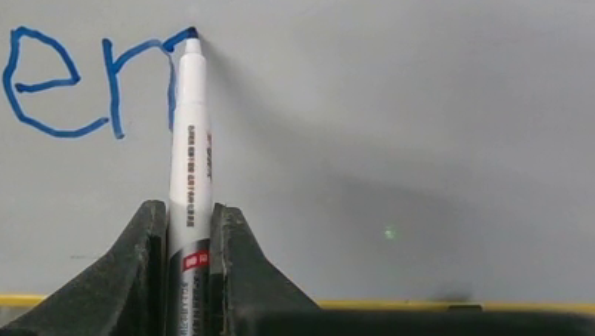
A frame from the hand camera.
Which is nearer in depth, the white marker at (190, 148) or the surface at (247, 293)? Reply in plain English.
Answer:
Looking at the white marker at (190, 148) and the surface at (247, 293), the camera sits closer to the surface at (247, 293).
i need the depth for the surface at (163, 24)
In centimeters, please. No need to be exact. Reply in plain English.
Answer:
The surface at (163, 24) sits 19 centimeters from the camera.
Could you check if the surface at (401, 96) is closer to the camera than 30 centimeters? Answer yes or no.
Answer:
Yes.
